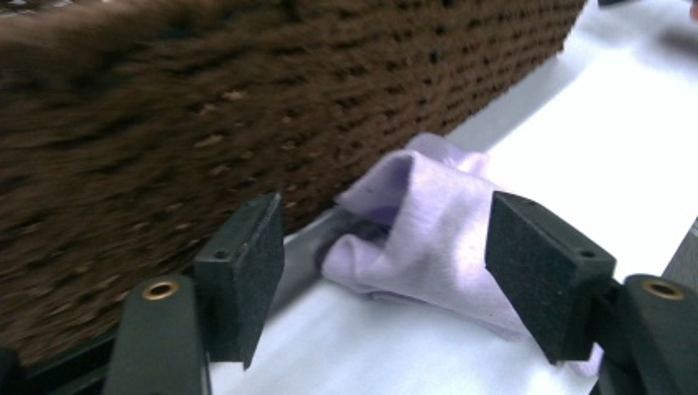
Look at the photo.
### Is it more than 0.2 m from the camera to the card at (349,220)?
I can't spot any card.

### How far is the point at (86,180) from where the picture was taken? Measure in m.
I'd say 0.084 m.

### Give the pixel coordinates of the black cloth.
I can't spot any black cloth.

